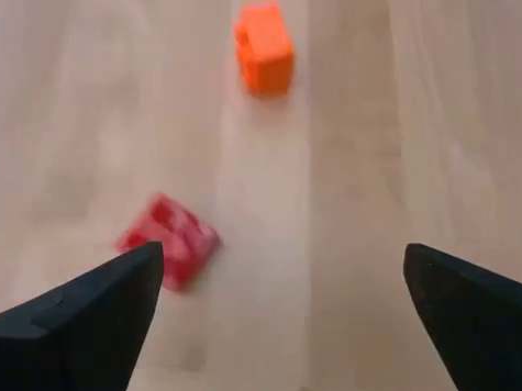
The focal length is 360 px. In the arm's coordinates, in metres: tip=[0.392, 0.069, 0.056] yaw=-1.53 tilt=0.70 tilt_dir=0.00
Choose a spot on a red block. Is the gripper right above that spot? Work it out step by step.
Red block: at (167, 224)
Spot straight below the gripper: (273, 286)
Offset right in the image ≈ -0.046 m
Offset up in the image ≈ 0.024 m
Image right, in the arm's axes = (cos(yaw), sin(yaw)) = (cos(-1.53), sin(-1.53)) = (0.041, -0.999)
Image up, in the arm's axes = (-sin(yaw), cos(yaw)) = (0.999, 0.041)
Move = offset right · image right + offset up · image up = -0.046 · (0.041, -0.999) + 0.024 · (0.999, 0.041) = (0.022, 0.047) m
Goal = tip + move = (0.392, 0.069) + (0.022, 0.047) = (0.414, 0.116) m
Length of the move = √(0.022² + 0.047²) = 0.052 m
Lined up (within 0.02 m)? 0.052 ≥ 0.02, so no
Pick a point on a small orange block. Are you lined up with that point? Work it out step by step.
Small orange block: at (265, 45)
Spot straight below the gripper: (273, 286)
Offset right in the image ≈ -0.004 m
Offset up in the image ≈ 0.106 m
Image right, in the arm's axes = (cos(yaw), sin(yaw)) = (cos(-1.53), sin(-1.53)) = (0.041, -0.999)
Image up, in the arm's axes = (-sin(yaw), cos(yaw)) = (0.999, 0.041)
Move = offset right · image right + offset up · image up = -0.004 · (0.041, -0.999) + 0.106 · (0.999, 0.041) = (0.106, 0.008) m
Goal = tip + move = (0.392, 0.069) + (0.106, 0.008) = (0.498, 0.077) m
Length of the move = √(0.106² + 0.008²) = 0.106 m
Lined up (within 0.02 m)? 0.106 ≥ 0.02, so no
